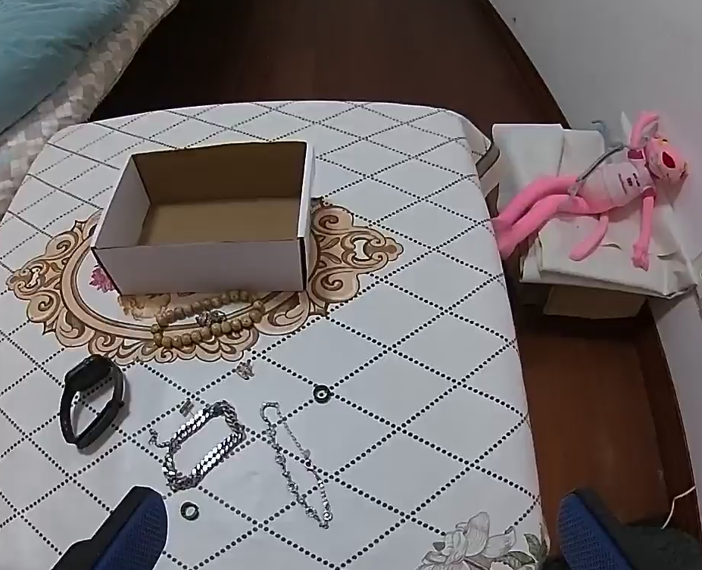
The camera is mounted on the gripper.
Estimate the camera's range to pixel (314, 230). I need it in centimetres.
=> approx. 44.4 cm
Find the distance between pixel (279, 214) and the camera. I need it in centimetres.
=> approx. 45.2 cm
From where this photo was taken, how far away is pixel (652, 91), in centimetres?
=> approx. 78.6 cm
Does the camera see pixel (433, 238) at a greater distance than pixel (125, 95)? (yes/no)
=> no
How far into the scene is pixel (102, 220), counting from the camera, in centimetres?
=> approx. 35.6 cm
